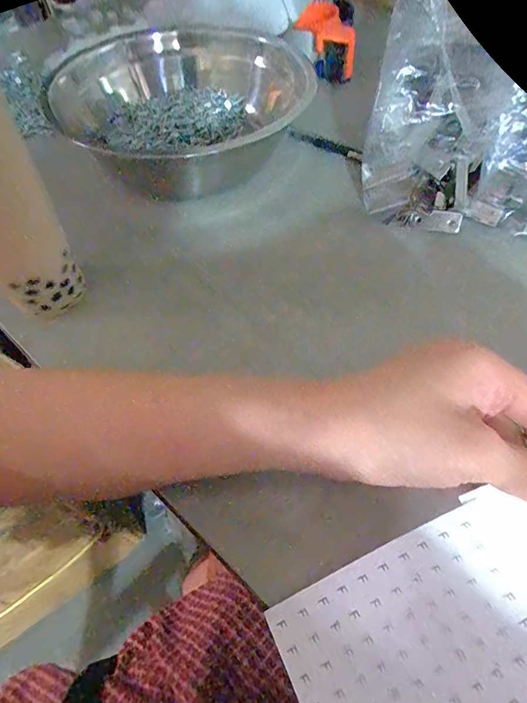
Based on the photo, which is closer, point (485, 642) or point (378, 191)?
point (485, 642)

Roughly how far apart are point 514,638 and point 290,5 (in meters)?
0.516

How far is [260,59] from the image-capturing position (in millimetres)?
377

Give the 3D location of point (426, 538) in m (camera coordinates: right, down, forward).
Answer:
(0.083, 0.095, 0.207)

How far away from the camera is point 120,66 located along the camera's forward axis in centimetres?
40.1

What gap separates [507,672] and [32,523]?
2.137ft

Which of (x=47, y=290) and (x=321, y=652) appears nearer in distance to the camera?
(x=321, y=652)

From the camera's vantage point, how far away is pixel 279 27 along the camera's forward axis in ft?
1.291

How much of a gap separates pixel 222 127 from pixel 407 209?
0.681ft

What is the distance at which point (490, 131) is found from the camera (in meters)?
0.313

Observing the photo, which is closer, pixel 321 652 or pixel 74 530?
pixel 321 652

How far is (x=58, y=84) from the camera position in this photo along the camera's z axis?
0.368 metres

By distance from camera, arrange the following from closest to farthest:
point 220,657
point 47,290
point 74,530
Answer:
point 47,290
point 220,657
point 74,530

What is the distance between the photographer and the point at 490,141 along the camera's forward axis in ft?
1.035

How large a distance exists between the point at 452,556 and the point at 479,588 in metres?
0.018

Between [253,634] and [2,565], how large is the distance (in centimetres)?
54.2

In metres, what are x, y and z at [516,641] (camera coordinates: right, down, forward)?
(0.118, 0.135, 0.190)

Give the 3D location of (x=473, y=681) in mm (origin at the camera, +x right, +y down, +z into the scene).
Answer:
(97, 152, 188)

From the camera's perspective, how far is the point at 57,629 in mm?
899

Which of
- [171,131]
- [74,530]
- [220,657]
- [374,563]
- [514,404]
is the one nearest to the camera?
[514,404]

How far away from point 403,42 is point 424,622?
394 mm

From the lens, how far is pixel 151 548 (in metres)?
0.981

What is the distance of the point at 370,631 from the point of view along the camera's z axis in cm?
20.0
